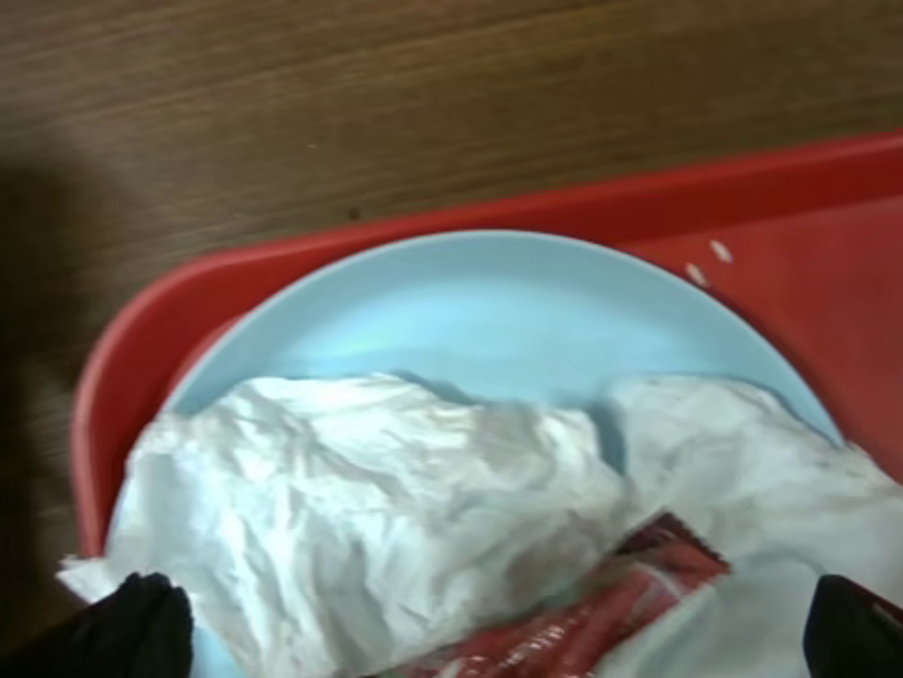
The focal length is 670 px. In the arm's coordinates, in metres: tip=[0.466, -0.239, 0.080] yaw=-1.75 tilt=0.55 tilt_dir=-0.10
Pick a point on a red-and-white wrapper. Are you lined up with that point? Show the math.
Red-and-white wrapper: at (519, 662)
Going straight down, the gripper lands at: (507, 543)
Gap right in the picture ≈ 0.004 m
Gap up in the picture ≈ -0.021 m
Picture right, in the arm's axes = (cos(yaw), sin(yaw)) = (cos(-1.75), sin(-1.75)) = (-0.178, -0.984)
Picture up, in the arm's axes = (-sin(yaw), cos(yaw)) = (0.984, -0.178)
Move = gap right * picture right + gap up * picture up = 0.004 * (-0.178, -0.984) + (-0.021) * (0.984, -0.178) = (-0.021, 0.000) m
Goal = tip + move = (0.466, -0.239) + (-0.021, 0.000) = (0.445, -0.239) m
Length of the move = sqrt((-0.021)^2 + 0.000^2) = 0.021 m
Lined up (within 0.02 m)? 0.021 >= 0.02, so no
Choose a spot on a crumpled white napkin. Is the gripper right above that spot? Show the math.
Crumpled white napkin: at (354, 515)
Going straight down, the gripper lands at: (507, 543)
Gap right in the picture ≈ -0.038 m
Gap up in the picture ≈ 0.005 m
Picture right, in the arm's axes = (cos(yaw), sin(yaw)) = (cos(-1.75), sin(-1.75)) = (-0.178, -0.984)
Picture up, in the arm's axes = (-sin(yaw), cos(yaw)) = (0.984, -0.178)
Move = gap right * picture right + gap up * picture up = -0.038 * (-0.178, -0.984) + 0.005 * (0.984, -0.178) = (0.012, 0.037) m
Goal = tip + move = (0.466, -0.239) + (0.012, 0.037) = (0.478, -0.202) m
Length of the move = sqrt(0.012^2 + 0.037^2) = 0.039 m
Lined up (within 0.02 m)? 0.039 >= 0.02, so no
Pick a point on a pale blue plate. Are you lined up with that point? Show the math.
Pale blue plate: at (455, 311)
Going straight down, the gripper lands at: (507, 543)
Gap right in the picture ≈ -0.013 m
Gap up in the picture ≈ 0.056 m
Picture right, in the arm's axes = (cos(yaw), sin(yaw)) = (cos(-1.75), sin(-1.75)) = (-0.178, -0.984)
Picture up, in the arm's axes = (-sin(yaw), cos(yaw)) = (0.984, -0.178)
Move = gap right * picture right + gap up * picture up = -0.013 * (-0.178, -0.984) + 0.056 * (0.984, -0.178) = (0.057, 0.003) m
Goal = tip + move = (0.466, -0.239) + (0.057, 0.003) = (0.523, -0.236) m
Length of the move = sqrt(0.057^2 + 0.003^2) = 0.057 m
Lined up (within 0.02 m)? 0.057 >= 0.02, so no
